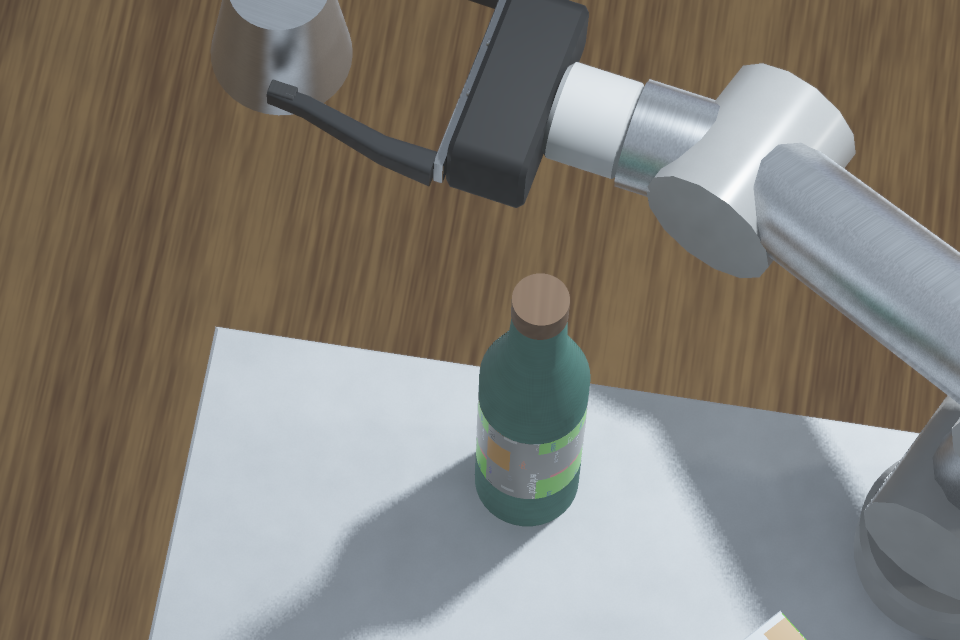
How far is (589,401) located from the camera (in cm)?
200.1

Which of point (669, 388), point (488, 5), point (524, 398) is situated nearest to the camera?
point (524, 398)

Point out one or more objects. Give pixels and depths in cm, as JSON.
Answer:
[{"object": "bottle", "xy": [532, 409], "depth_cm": 183.2}]

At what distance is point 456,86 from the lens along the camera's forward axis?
10.208ft

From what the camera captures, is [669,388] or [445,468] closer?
[445,468]

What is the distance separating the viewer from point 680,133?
1898 millimetres

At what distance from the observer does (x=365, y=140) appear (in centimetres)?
191.6

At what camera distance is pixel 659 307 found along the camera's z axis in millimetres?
3017

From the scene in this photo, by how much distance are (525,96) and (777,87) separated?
139 millimetres

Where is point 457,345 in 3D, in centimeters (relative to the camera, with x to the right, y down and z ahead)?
(-2.0, 2.2, 299.7)

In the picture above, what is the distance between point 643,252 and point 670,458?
1065 mm

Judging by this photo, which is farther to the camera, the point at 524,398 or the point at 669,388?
the point at 669,388

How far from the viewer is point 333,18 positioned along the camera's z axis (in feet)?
6.351

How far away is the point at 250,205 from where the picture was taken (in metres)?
3.054

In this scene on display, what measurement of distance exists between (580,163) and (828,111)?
0.462 ft

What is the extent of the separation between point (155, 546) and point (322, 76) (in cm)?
102.3

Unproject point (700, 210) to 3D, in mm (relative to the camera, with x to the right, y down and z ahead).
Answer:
(121, -60, 1897)

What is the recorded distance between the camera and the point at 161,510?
292.4 centimetres
